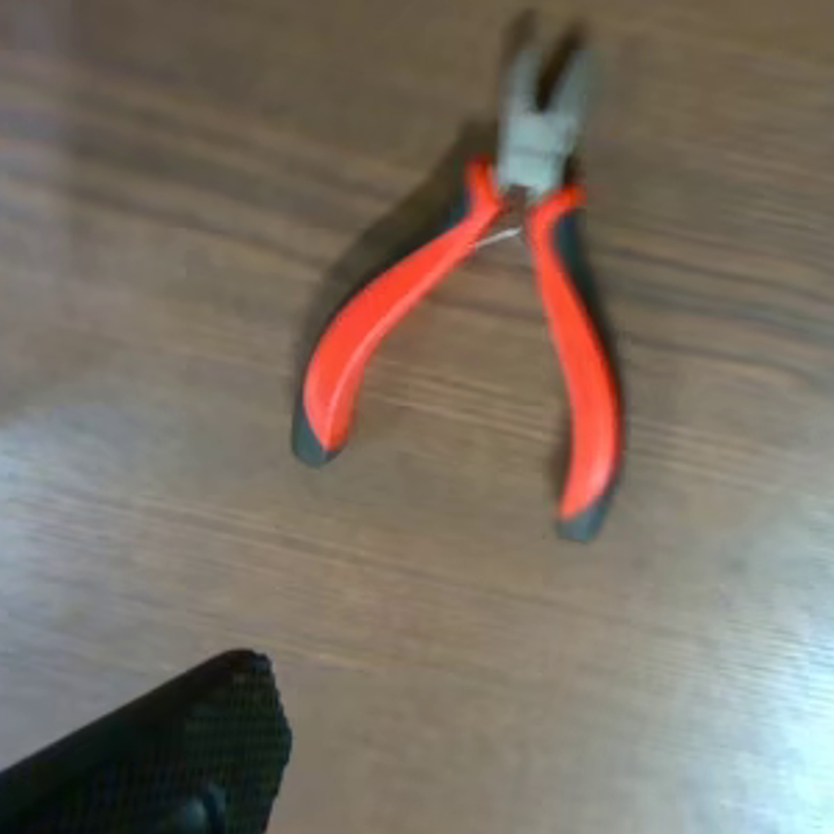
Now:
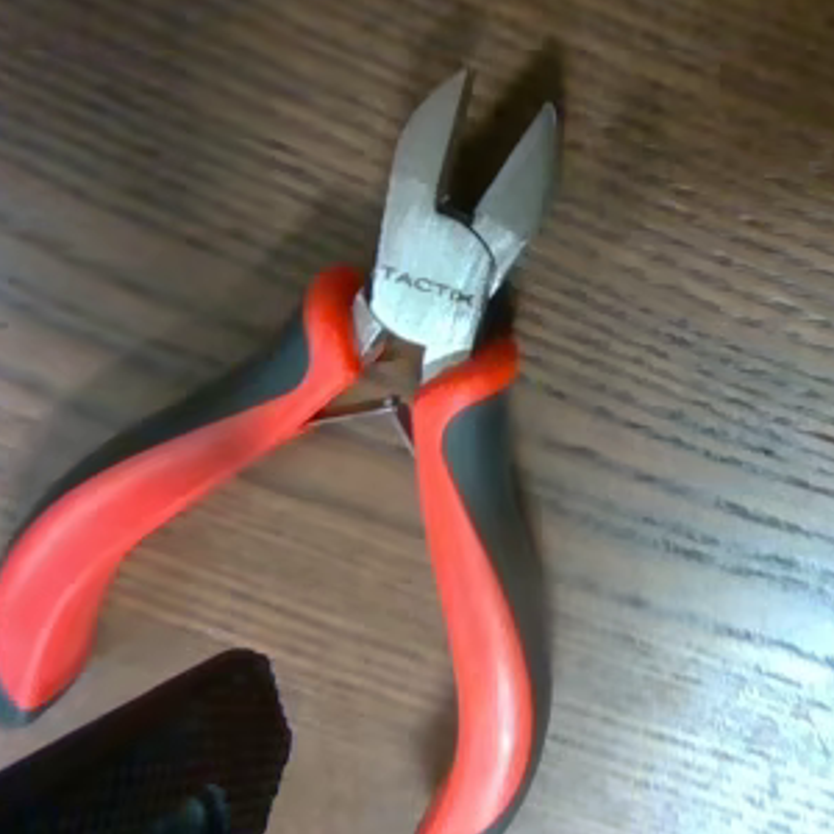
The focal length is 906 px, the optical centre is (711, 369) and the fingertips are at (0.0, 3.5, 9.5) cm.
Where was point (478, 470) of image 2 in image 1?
[566, 259]
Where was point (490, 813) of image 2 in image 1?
[599, 485]
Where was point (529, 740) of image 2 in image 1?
[617, 437]
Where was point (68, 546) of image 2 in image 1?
[338, 346]
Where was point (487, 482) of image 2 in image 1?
[572, 268]
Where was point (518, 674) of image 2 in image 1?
[607, 390]
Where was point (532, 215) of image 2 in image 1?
[582, 110]
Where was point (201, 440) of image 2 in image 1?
[408, 264]
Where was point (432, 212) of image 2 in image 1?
[528, 111]
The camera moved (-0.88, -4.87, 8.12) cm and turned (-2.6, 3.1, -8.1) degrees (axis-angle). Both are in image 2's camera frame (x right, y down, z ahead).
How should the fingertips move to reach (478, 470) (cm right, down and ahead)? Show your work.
In image 1: (566, 259)
Lens distortion: small
Without the rotation = (566, 259) rotated by (2.6, -3.1, 8.1) degrees = (534, 193)
Shift in y = 193 - 470 = -277 px
Pixels from centre = 193 - 369 = -176 px
Depth = (focal length * move down - pixels from centre * move ahead) / shift = (906 * (-4.87) - (-176) * 8.12) / (-277) = (-4412.22 - (-1429.12)) / (-277) = -2983.1 / (-277) = 10.8 cm
Right of the camera = (x - centre x) * depth / focal length = (478 - 711) * 10.8 / 906 = -2.8 cm
Down from the camera = (y - centre y) * depth / focal length = (470 - 369) * 10.8 / 906 = 1.2 cm
Offset = (right, down, depth) - fingertips = (-2.8, 1.2, 10.8) - (0.0, 3.5, 9.5) = (-2.8, -2.3, 1.3) cm
Between the fingers? no
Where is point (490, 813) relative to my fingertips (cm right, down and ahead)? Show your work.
In image 1: (599, 485)
Lens distortion: small
Without the rotation = (599, 485) rotated by (2.6, -3.1, 8.1) degrees = (537, 424)
Shift in y = 424 - 813 = -389 px
Pixels from centre = 424 - 369 = 55 px
Depth = (focal length * move down - pixels from centre * move ahead) / shift = (906 * (-4.87) - 55 * 8.12) / (-389) = (-4412.22 - 446.6) / (-389) = -4858.82 / (-389) = 12.5 cm
Right of the camera = (x - centre x) * depth / focal length = (490 - 711) * 12.5 / 906 = -3.0 cm
Down from the camera = (y - centre y) * depth / focal length = (813 - 369) * 12.5 / 906 = 6.1 cm
Offset = (right, down, depth) - fingertips = (-3.0, 6.1, 12.5) - (0.0, 3.5, 9.5) = (-3.0, 2.6, 3.0) cm
Between the fingers? no
